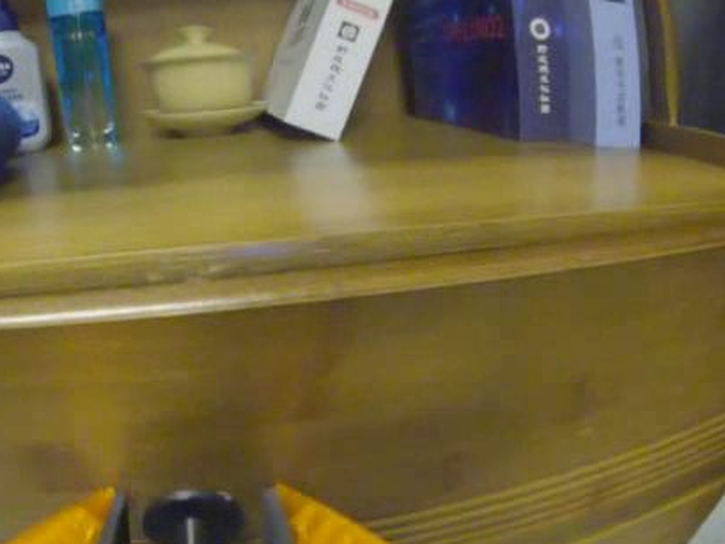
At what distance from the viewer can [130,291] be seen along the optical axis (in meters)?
0.13

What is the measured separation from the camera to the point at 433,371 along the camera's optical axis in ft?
0.50

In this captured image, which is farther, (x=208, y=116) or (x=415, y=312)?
(x=208, y=116)

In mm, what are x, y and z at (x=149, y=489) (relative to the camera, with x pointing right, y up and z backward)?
(-53, -67, -136)

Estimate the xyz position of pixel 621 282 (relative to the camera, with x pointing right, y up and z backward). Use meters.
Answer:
(0.079, -0.003, -0.162)

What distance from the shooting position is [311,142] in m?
0.31

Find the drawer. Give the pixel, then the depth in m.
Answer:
(188, 417), 0.135 m

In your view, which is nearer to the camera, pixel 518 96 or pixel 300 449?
pixel 300 449

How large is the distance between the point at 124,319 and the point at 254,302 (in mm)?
30

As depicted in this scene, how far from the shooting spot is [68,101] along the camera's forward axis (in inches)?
13.43

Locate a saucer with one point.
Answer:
(202,121)

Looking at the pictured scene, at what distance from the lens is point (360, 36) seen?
0.30 metres

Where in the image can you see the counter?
(293,211)

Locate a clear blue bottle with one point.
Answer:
(82, 59)

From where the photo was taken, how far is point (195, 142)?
343mm

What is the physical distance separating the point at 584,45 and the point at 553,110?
0.05 meters

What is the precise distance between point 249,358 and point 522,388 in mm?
80

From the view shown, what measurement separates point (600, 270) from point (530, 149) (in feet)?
0.45

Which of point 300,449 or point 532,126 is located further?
point 532,126

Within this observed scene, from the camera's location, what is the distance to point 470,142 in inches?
11.81

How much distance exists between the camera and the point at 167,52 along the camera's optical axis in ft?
1.12
